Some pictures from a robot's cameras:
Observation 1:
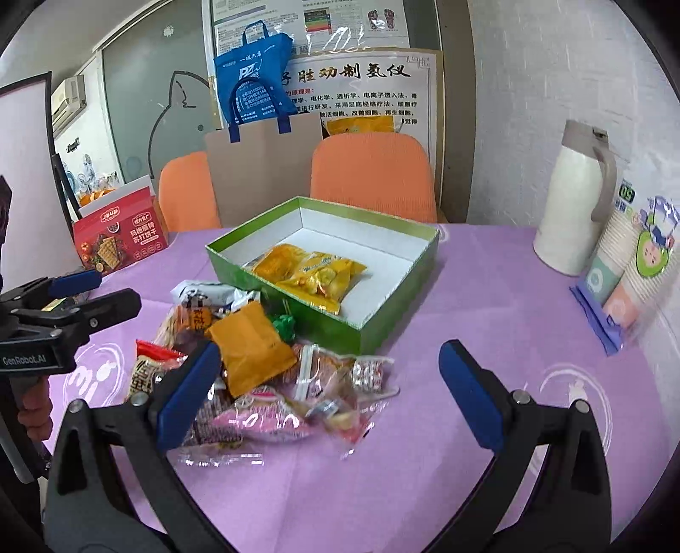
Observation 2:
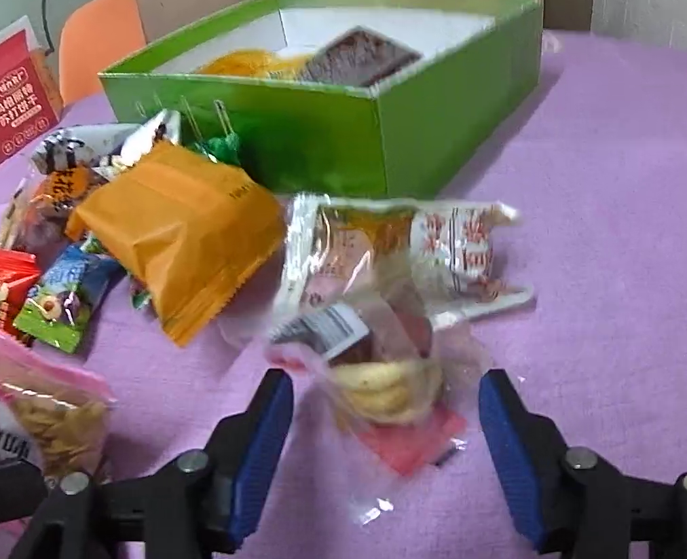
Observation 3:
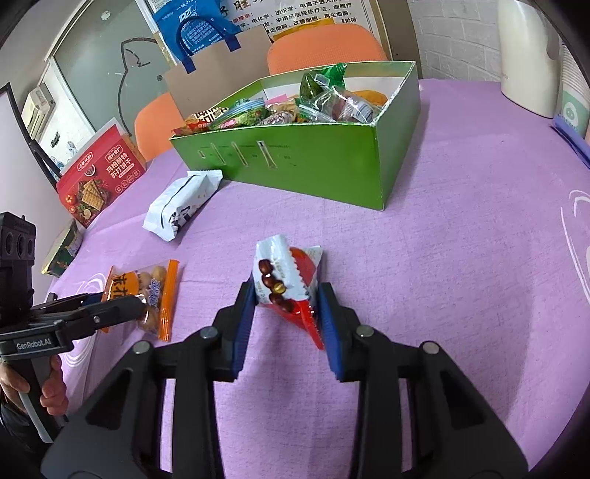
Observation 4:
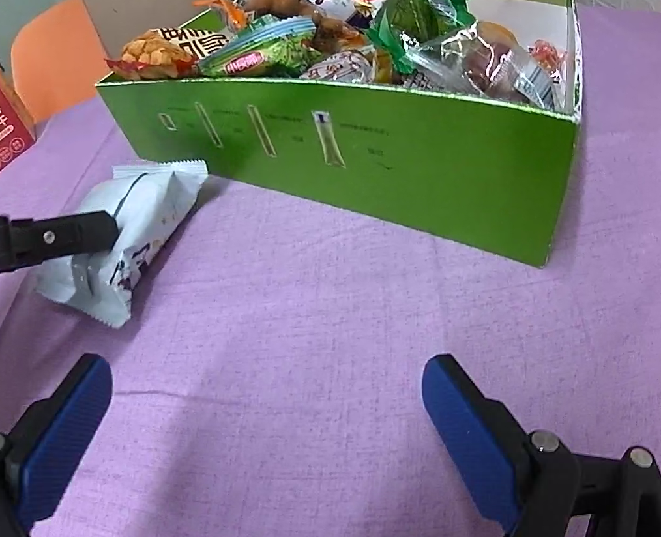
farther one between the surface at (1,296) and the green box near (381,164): The surface at (1,296).
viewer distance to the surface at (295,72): 159 millimetres.
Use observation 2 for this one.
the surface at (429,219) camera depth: 141 millimetres.
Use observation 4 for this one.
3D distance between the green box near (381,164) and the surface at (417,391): 85 millimetres.
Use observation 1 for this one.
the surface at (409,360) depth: 255 millimetres.
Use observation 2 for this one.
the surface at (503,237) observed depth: 166 millimetres.
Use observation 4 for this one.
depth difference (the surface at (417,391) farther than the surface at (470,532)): 33 millimetres.
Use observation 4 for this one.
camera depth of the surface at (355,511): 108 millimetres.
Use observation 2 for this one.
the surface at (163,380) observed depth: 149 millimetres.
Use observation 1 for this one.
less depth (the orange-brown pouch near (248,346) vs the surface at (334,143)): The orange-brown pouch near (248,346).
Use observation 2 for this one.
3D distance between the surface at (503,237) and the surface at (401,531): 122 millimetres.
